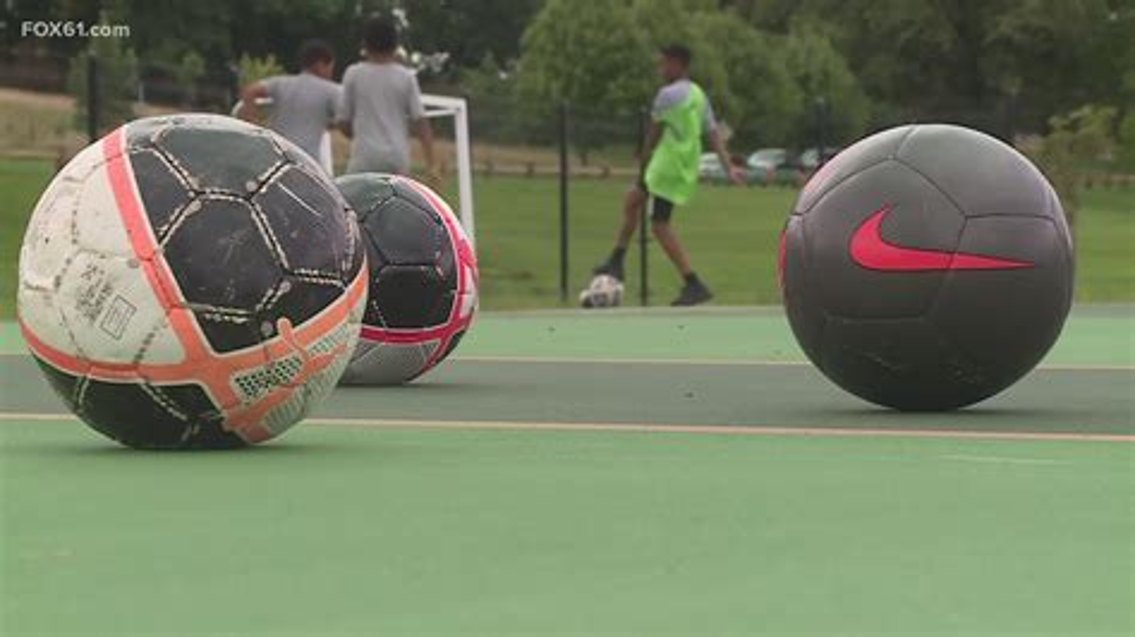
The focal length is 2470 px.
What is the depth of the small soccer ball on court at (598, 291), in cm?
2125.0
